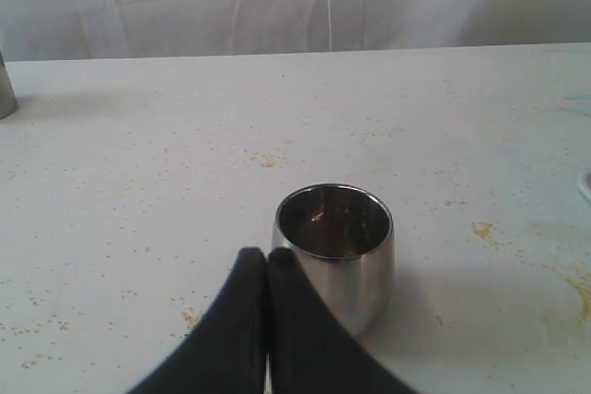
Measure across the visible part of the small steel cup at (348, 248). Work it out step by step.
Real size ≈ 8.2 cm
Edge pixels: (298, 191), (389, 295)
Size in pixels = √((389 - 298)² + (295 - 191)²) = 138 px
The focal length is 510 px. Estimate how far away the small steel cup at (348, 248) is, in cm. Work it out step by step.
Depth = focal length × real size / size in pixels = 510 × 8.2 / 138 = 30.3 cm
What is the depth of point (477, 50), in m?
0.702
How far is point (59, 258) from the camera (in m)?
0.376
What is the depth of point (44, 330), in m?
0.321
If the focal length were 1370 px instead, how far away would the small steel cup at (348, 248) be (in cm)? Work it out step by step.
Depth = focal length × real size / size in pixels = 1370 × 8.2 / 138 = 81.4 cm
